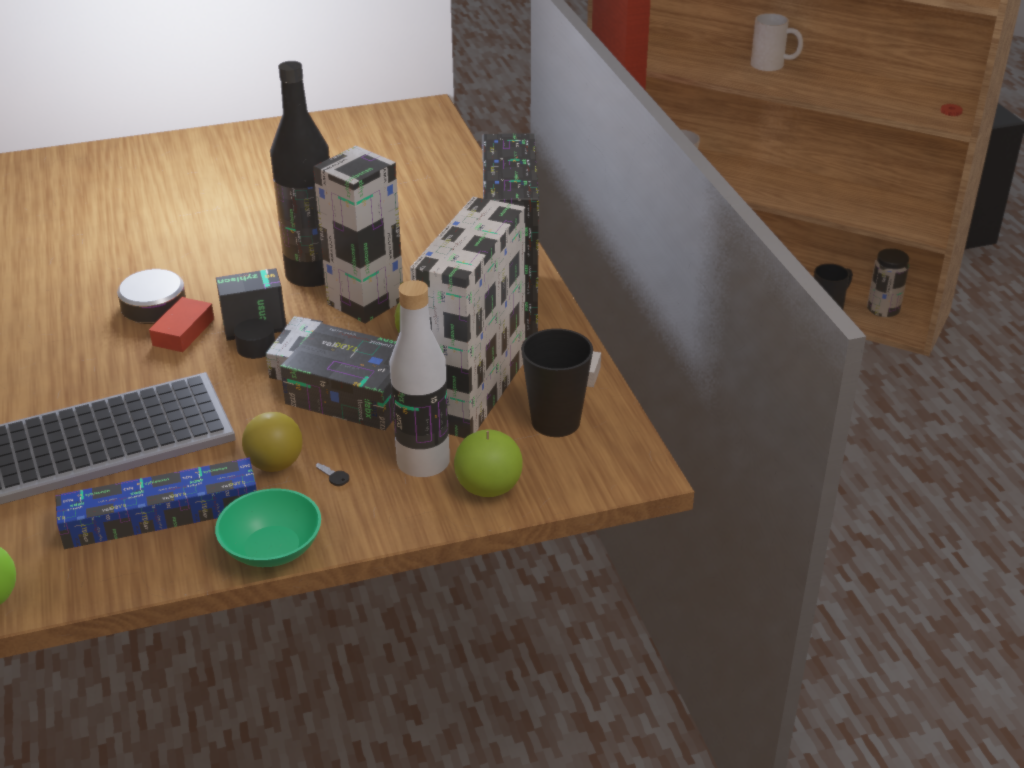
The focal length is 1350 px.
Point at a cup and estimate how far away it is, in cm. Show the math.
Position in the image: (556, 387)
Opposite edges: (557, 328), (557, 436)
Apparent size = 436 − 328 = 108 px
True size ≈ 12.4 cm
Distance = focal length × true size ÷ apparent size = 1350 × 12.4 ÷ 108 = 155.0 cm
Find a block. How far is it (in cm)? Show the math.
Position in the image: (182, 324)
Opposite edges: (160, 346), (204, 302)
Apparent size = √((204 − 160)² + (346 − 302)²) = 62 px
True size ≈ 8.3 cm
Distance = focal length × true size ÷ apparent size = 1350 × 8.3 ÷ 62 = 180.7 cm
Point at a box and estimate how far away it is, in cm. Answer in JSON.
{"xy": [341, 376], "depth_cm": 156.2}
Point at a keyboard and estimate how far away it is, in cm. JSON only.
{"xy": [110, 436], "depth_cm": 154.0}
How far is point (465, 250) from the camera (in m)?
1.473
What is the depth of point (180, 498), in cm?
142.4
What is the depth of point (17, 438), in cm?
153.8
